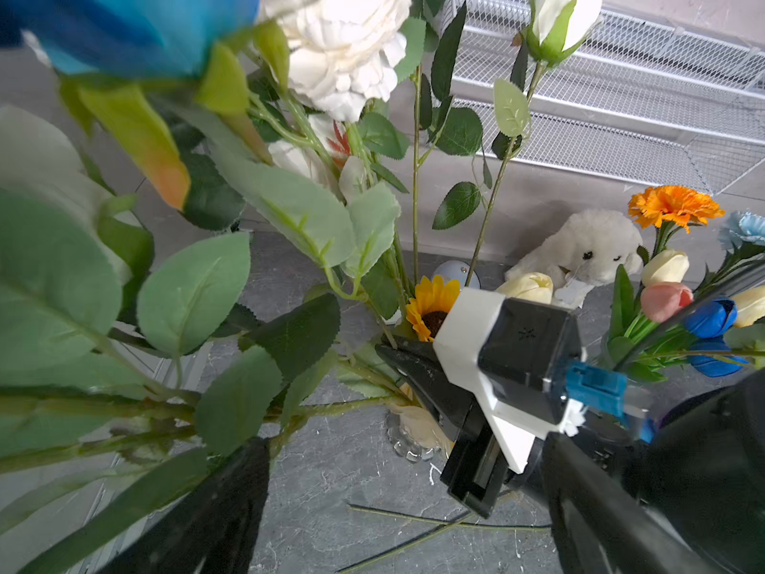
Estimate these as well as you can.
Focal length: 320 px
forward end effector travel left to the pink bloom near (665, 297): 186 mm
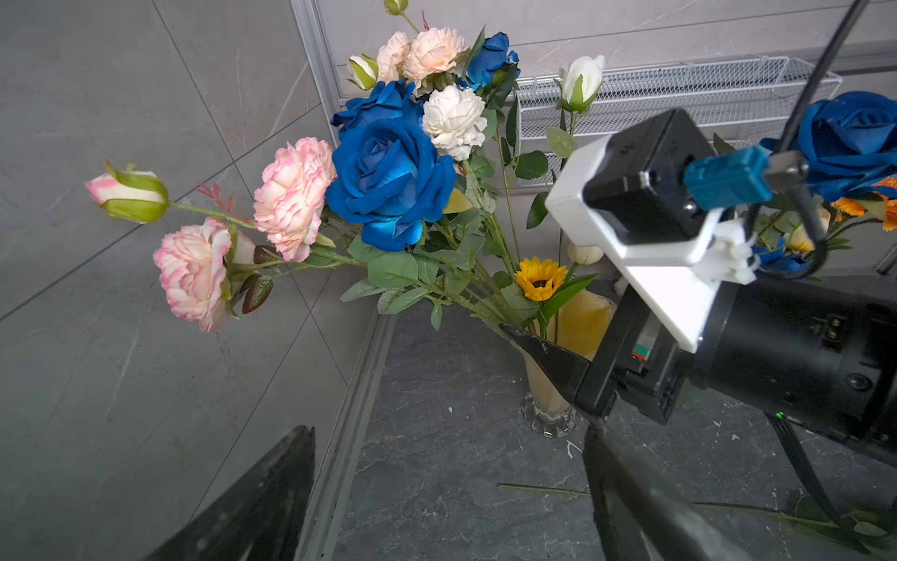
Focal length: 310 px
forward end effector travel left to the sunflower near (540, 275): 309 mm
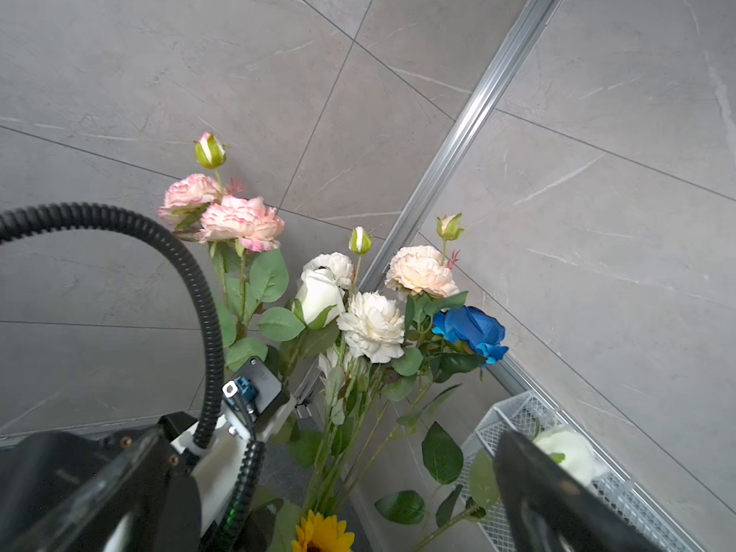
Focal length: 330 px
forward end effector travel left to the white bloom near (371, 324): 198 mm
